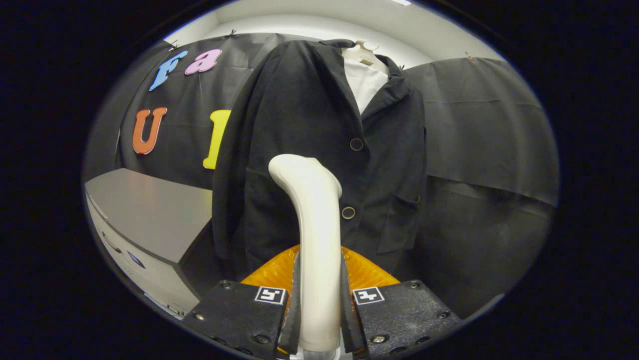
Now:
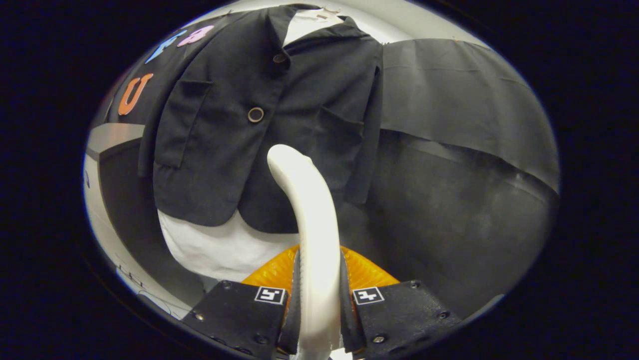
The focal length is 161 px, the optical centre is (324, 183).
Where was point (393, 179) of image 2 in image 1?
[431, 216]
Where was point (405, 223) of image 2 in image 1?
[441, 252]
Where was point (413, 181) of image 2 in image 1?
[447, 217]
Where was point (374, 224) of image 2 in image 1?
[415, 254]
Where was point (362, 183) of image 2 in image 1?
[415, 232]
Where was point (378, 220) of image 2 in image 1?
[418, 251]
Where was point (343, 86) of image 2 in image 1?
[407, 160]
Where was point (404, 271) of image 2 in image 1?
[440, 288]
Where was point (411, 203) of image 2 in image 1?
[446, 235]
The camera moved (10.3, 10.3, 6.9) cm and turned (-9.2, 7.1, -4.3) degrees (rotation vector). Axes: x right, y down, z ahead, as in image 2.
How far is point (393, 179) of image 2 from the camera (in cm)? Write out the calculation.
In image 1: (431, 216)
Lens distortion: too large to triangulate
Estimated depth: about 48.8 cm
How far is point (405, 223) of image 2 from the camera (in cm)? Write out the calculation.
In image 1: (441, 252)
Lens distortion: too large to triangulate
Estimated depth: about 43.0 cm
